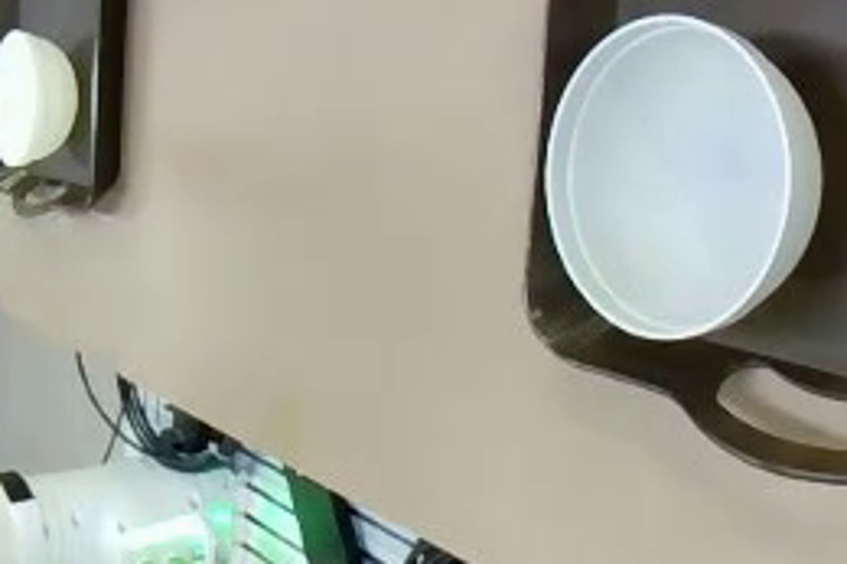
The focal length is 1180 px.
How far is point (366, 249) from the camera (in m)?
0.646
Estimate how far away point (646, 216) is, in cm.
45.4
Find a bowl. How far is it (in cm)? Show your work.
Position in the image: (682, 145)
Edges: (682, 17), (682, 337)
Span in the image = 337 − 17 = 320 px
True span ≈ 11.6 cm
Distance from the camera = focal length × true span / span in the image = 1180 × 11.6 / 320 = 42.8 cm
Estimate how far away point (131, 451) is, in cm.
115.8
